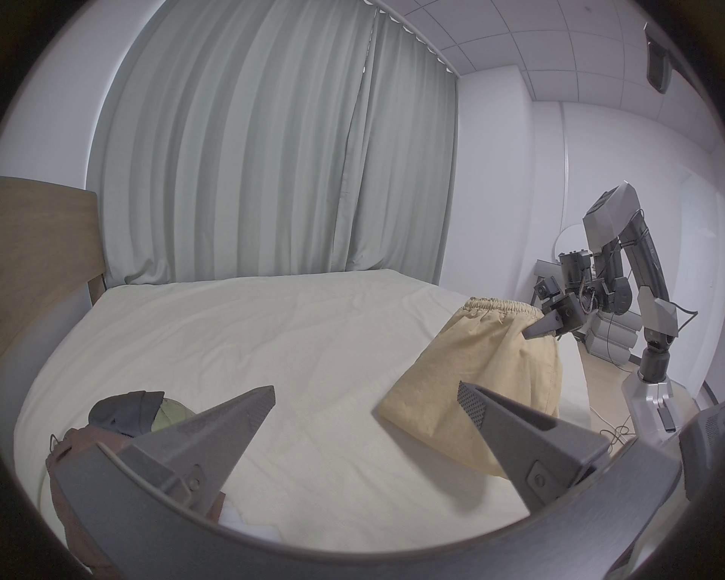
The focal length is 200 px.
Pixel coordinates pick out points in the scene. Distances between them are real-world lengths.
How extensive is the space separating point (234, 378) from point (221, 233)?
0.869 m

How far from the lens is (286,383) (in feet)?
1.172

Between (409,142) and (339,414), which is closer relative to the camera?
(339,414)

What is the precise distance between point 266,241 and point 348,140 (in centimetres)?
85.6

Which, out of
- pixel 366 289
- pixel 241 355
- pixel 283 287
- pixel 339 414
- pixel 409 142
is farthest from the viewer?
pixel 409 142

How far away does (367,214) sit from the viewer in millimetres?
1405

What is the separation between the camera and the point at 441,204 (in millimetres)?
1870

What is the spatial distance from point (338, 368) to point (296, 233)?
97.3cm

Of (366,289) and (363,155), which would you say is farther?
(363,155)

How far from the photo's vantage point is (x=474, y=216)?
6.207 ft

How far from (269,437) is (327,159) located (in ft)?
4.536

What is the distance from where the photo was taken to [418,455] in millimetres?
241

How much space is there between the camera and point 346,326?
62.4cm

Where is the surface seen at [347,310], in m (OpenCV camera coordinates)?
(-0.055, 0.077, 0.747)

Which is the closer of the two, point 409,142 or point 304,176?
point 304,176

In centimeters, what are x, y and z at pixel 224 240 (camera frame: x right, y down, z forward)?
(-73.7, -26.9, 90.4)

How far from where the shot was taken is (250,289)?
0.845 metres

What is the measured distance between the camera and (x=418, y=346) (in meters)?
0.549

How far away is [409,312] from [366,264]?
2.649ft

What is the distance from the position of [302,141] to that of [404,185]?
910mm

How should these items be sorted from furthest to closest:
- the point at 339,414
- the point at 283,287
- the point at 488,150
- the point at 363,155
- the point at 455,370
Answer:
the point at 488,150 > the point at 363,155 > the point at 283,287 > the point at 339,414 > the point at 455,370

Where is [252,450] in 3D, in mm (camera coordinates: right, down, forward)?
(-160, 233, 213)

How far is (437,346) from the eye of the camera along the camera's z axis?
30.5 centimetres
